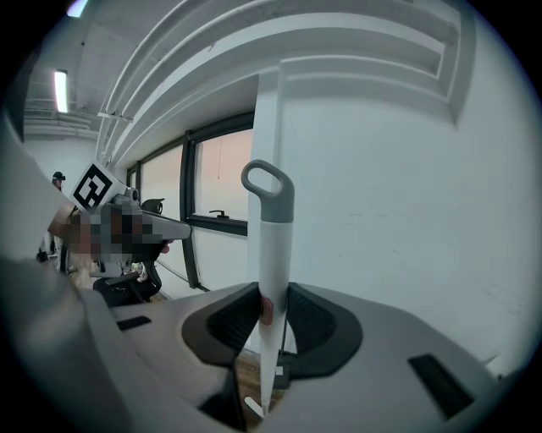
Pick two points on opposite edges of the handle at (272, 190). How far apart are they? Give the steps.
Physical span: about 2.3 cm
Opposite edges: (259, 197), (291, 181)
Apparent span = sqrt((291 - 259)^2 + (197 - 181)^2) = 36 px
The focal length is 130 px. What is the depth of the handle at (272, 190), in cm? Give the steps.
Depth = focal length * physical span / apparent span = 130 * 2.3 / 36 = 8.3 cm
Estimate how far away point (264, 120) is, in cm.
48.5
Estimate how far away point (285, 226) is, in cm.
8.2
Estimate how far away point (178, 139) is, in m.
1.110
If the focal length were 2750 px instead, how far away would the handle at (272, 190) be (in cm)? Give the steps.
Depth = focal length * physical span / apparent span = 2750 * 2.3 / 36 = 175.7 cm
